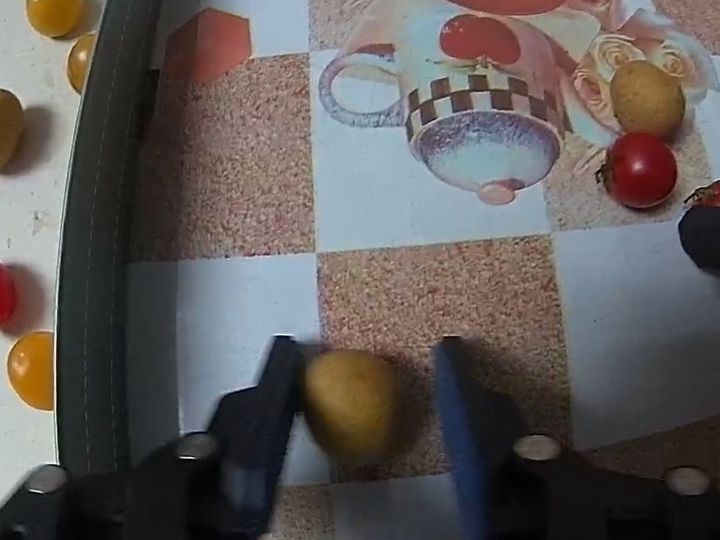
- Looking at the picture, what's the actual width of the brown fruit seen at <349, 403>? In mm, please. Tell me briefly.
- It's about 20mm across.
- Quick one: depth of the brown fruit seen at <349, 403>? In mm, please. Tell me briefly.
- Close to 101mm.
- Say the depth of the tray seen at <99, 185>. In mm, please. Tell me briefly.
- I'd say 118mm.
